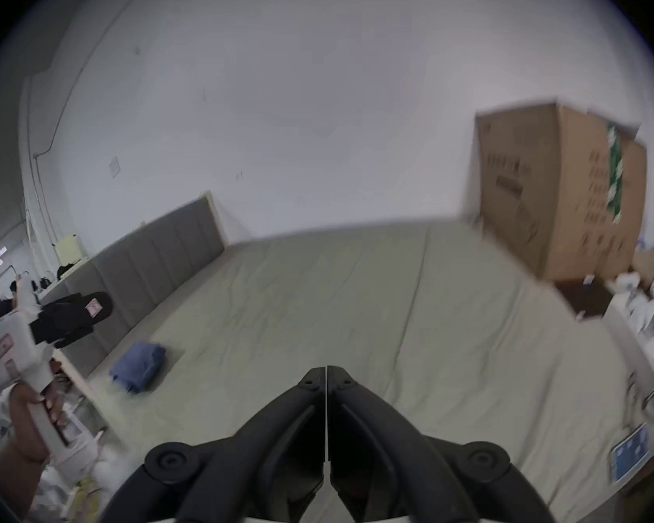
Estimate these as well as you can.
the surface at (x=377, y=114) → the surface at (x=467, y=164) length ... 19in
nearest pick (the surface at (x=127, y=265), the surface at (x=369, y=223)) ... the surface at (x=127, y=265)
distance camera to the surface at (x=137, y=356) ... 17in
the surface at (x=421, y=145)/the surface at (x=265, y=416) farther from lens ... the surface at (x=421, y=145)
